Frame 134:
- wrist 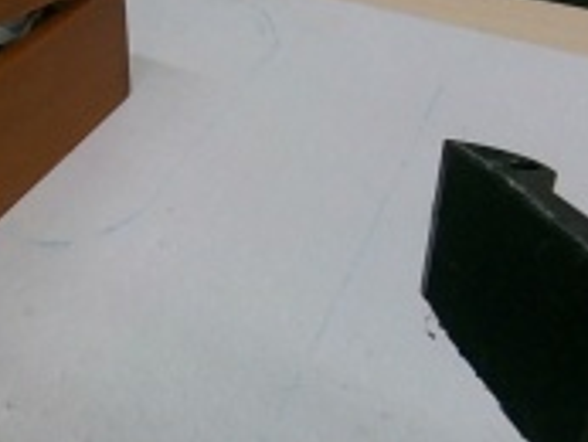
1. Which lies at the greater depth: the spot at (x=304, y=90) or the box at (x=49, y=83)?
The spot at (x=304, y=90)
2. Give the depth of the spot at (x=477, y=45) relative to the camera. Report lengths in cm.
Approximately 34.3 cm
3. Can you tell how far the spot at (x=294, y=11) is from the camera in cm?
Approximately 35.5 cm
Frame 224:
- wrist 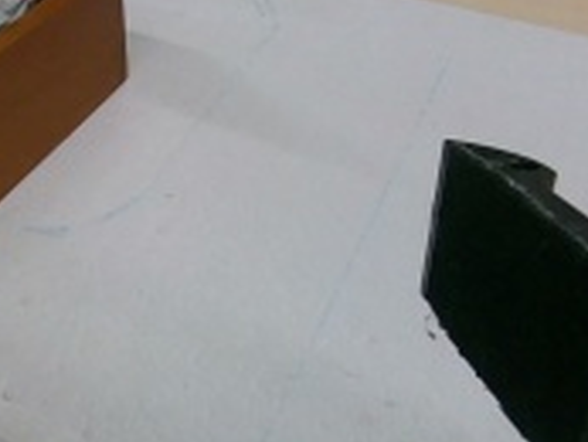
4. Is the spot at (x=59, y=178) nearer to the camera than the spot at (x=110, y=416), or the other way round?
The spot at (x=110, y=416)
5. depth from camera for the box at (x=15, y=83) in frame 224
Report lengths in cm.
Approximately 22.4 cm
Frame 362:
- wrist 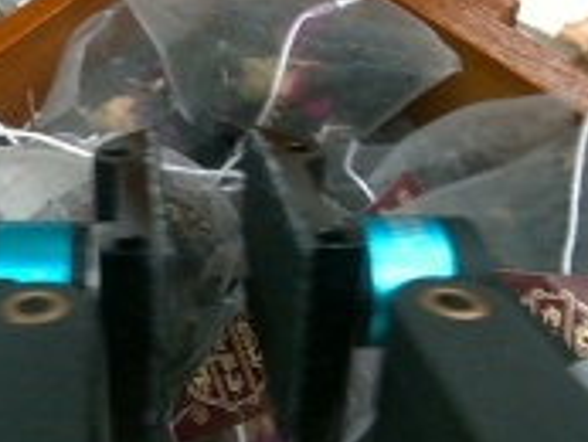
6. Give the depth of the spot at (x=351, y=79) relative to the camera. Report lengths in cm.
Approximately 13.5 cm
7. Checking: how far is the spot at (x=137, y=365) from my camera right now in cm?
Approximately 8.3 cm
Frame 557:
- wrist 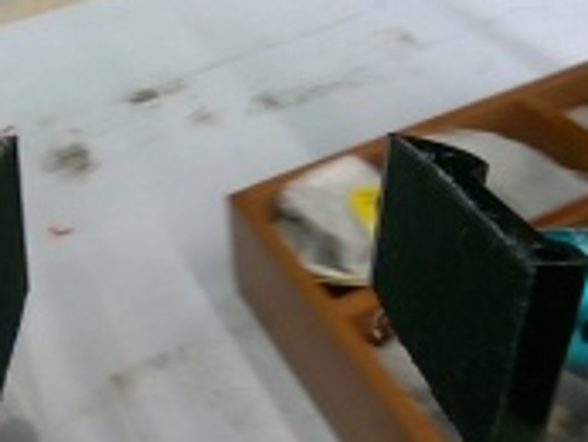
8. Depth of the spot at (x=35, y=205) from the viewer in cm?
Approximately 34.7 cm
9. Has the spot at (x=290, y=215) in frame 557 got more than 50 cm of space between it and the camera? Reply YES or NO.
NO
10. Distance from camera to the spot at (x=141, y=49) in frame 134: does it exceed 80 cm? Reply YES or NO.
NO
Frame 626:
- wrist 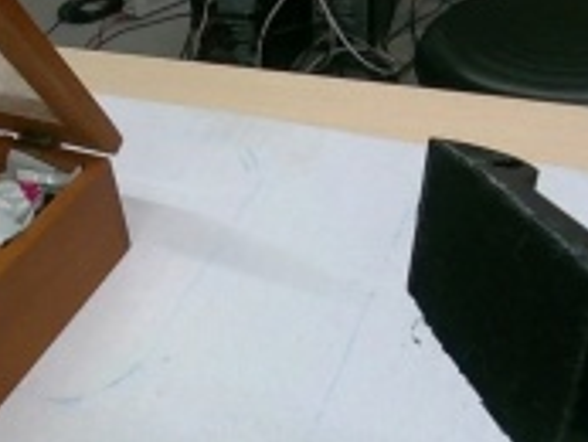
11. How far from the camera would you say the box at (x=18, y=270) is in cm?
Approximately 26.5 cm
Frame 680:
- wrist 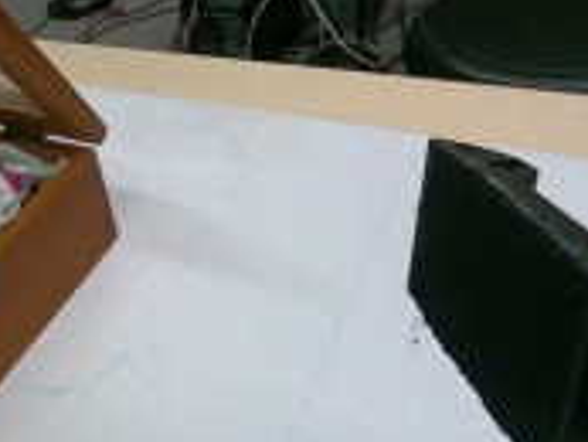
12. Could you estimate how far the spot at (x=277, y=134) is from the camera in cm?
Approximately 39.3 cm
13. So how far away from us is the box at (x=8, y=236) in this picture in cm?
Approximately 26.5 cm
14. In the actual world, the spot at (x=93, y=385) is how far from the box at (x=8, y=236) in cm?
Approximately 6.6 cm
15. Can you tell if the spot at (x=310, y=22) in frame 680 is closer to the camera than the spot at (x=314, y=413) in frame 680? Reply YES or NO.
NO
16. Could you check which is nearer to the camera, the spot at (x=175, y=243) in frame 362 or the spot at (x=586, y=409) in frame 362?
The spot at (x=586, y=409) in frame 362
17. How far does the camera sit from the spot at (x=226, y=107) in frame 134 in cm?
Approximately 29.6 cm
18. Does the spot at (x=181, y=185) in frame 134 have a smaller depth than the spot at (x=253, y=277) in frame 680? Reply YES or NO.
YES
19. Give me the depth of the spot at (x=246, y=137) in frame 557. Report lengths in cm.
Approximately 38.4 cm
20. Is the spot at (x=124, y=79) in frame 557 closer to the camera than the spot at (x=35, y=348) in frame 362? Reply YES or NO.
NO
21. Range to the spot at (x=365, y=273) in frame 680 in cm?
Approximately 31.4 cm
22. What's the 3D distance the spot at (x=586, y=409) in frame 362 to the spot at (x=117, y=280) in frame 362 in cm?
Approximately 4.6 cm
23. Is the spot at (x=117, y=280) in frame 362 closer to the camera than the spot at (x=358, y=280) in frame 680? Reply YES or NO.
YES
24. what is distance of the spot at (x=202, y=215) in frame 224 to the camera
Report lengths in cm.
Approximately 24.1 cm
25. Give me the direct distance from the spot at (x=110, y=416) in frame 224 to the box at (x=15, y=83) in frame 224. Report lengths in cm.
Approximately 11.0 cm
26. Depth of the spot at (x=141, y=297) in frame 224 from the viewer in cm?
Approximately 21.5 cm
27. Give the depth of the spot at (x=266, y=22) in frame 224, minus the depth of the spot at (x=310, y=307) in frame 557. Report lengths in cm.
9.4 cm
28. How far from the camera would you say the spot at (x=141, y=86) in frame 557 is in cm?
Approximately 42.4 cm
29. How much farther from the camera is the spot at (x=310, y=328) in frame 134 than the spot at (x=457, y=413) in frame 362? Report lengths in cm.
15.5 cm
